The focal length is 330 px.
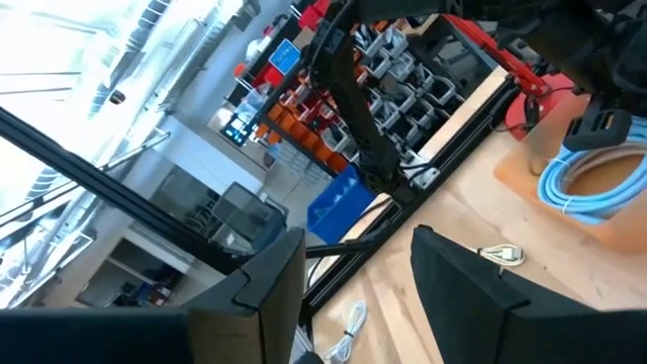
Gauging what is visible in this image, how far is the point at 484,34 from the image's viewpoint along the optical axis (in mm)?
534

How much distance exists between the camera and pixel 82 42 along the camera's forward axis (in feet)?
12.332

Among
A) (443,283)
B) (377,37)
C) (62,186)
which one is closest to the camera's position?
(443,283)

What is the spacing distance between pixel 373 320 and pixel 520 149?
0.374m

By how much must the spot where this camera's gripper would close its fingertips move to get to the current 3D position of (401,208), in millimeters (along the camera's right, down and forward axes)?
(154, 35, 597)

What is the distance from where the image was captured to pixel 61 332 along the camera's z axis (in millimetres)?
36

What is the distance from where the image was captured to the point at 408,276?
587 mm

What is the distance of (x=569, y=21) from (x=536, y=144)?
197mm

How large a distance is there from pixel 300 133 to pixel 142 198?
7.213 feet

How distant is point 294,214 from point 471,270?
3.902 metres

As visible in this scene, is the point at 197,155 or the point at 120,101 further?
the point at 197,155

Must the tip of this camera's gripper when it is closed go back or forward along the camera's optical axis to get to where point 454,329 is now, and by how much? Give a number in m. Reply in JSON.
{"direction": "back", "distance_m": 0.032}

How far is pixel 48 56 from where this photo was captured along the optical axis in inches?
135.86

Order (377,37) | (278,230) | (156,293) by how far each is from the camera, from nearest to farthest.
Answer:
(377,37)
(278,230)
(156,293)

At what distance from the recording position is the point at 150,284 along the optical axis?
518.5 centimetres

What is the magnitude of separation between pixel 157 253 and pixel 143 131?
1922mm

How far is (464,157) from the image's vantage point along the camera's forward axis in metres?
0.673

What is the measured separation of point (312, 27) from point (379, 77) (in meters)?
0.562

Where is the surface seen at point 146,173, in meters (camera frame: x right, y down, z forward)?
(-2.898, -0.172, 5.285)

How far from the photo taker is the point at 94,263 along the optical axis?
4964mm

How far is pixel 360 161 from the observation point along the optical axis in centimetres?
64.6

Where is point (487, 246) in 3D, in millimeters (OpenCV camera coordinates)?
(243, 93, 489)

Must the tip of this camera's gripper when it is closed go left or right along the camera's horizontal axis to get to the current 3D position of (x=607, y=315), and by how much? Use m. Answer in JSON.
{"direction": "right", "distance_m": 0.024}

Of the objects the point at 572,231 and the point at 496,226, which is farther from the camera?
the point at 496,226

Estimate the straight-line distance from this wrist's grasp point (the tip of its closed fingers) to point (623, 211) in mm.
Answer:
346

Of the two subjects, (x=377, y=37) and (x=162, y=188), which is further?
(x=162, y=188)

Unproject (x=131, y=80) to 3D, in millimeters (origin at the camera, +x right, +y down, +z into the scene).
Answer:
(-2611, -1400, 4401)
